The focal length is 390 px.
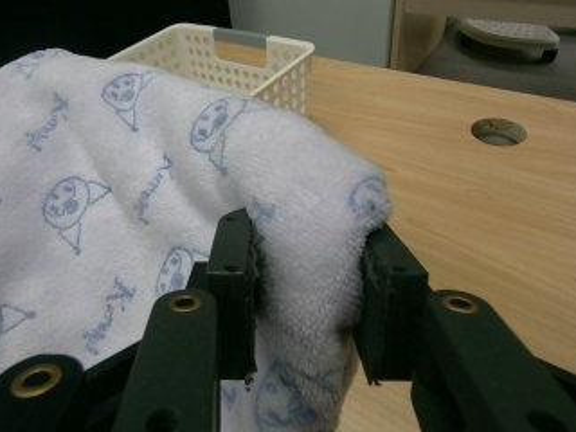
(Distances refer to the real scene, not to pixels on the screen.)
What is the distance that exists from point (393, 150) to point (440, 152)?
4.3cm

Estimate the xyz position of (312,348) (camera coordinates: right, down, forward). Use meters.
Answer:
(0.005, 0.029, 0.087)

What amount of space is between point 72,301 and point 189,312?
0.223 ft

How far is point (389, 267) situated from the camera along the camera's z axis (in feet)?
0.25

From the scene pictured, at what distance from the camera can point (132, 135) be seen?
126mm

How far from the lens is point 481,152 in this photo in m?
0.38

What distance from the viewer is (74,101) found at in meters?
0.14

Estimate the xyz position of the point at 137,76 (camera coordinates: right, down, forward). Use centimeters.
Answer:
(-5.4, -5.0, 13.6)

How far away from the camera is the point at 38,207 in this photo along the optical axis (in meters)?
0.12

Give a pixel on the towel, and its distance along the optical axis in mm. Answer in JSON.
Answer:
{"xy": [65, 206], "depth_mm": 127}

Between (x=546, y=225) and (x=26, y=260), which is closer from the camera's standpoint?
(x=26, y=260)

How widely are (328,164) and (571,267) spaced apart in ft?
0.89

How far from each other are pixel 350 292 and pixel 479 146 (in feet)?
1.15

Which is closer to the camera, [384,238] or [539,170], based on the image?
[384,238]

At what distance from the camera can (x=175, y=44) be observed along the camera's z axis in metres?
0.48

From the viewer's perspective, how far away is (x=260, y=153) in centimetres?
9.5

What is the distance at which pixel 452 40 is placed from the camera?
1.80 metres

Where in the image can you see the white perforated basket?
(261, 54)

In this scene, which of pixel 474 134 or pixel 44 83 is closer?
pixel 44 83
